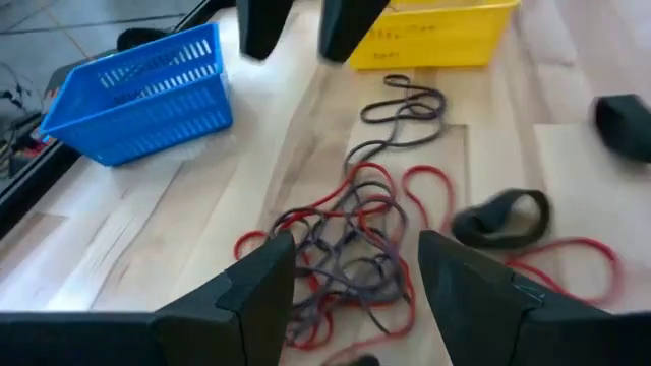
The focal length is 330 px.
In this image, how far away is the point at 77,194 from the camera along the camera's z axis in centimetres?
28.7

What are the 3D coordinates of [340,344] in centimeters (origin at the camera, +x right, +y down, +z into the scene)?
(0.6, 7.9, 16.5)

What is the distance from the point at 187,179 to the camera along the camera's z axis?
270mm

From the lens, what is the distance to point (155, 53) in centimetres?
33.1

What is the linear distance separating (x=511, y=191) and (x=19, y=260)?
1.151 ft

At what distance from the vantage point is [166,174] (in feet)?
0.92

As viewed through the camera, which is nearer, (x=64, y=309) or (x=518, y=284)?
(x=518, y=284)

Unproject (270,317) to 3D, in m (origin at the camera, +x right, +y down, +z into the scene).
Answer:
(-0.013, 0.030, 0.075)

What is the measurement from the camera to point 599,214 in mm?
181

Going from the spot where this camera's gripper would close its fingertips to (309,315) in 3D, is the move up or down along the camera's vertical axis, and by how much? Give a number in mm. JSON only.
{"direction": "down", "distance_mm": 50}

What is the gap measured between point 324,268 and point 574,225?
0.462ft

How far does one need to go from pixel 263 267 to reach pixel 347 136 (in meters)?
0.20

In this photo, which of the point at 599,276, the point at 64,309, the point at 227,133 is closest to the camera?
the point at 599,276

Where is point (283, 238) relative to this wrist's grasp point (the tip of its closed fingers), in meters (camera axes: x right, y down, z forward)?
(-0.023, -0.004, -0.012)

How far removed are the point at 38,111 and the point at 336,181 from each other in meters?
3.02

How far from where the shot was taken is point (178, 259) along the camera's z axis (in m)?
0.22

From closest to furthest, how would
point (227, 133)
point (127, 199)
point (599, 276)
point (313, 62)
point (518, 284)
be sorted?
point (518, 284), point (599, 276), point (127, 199), point (227, 133), point (313, 62)

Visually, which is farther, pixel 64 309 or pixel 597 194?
pixel 64 309

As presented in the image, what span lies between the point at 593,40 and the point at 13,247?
20.03 inches

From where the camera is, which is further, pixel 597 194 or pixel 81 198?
pixel 81 198

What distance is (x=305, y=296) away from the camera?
0.602ft

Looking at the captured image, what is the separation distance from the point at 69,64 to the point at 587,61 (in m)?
3.62

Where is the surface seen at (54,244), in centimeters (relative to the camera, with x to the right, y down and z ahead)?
(-21.2, 4.5, 25.3)

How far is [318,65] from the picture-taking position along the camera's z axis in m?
0.34

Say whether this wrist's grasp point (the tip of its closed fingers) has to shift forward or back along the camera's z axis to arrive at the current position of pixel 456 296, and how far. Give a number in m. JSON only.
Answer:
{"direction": "back", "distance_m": 0.029}

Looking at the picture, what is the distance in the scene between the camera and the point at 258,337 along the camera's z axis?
6.7cm

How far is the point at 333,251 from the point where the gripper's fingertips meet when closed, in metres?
0.09
